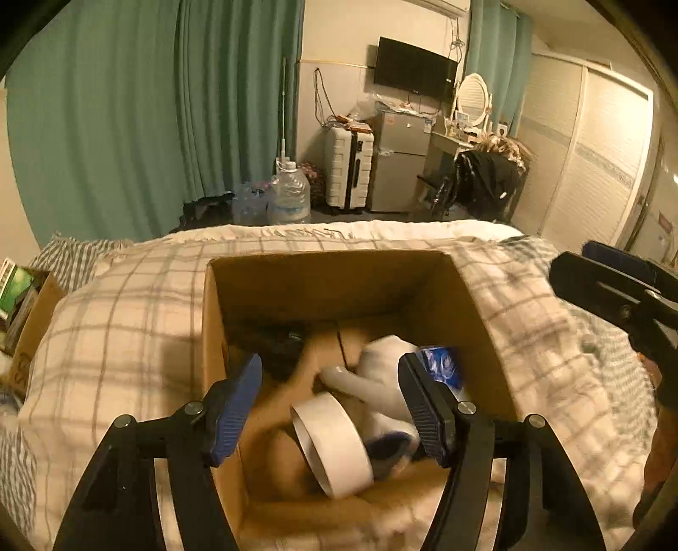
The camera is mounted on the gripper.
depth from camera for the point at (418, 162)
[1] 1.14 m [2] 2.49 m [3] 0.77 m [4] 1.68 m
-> [4] 1.68 m
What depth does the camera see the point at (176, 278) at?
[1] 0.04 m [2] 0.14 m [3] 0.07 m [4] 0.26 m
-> [4] 0.26 m
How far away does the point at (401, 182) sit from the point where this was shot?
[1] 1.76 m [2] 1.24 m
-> [1] 1.76 m
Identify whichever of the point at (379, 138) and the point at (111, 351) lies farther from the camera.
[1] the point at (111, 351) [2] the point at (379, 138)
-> [2] the point at (379, 138)
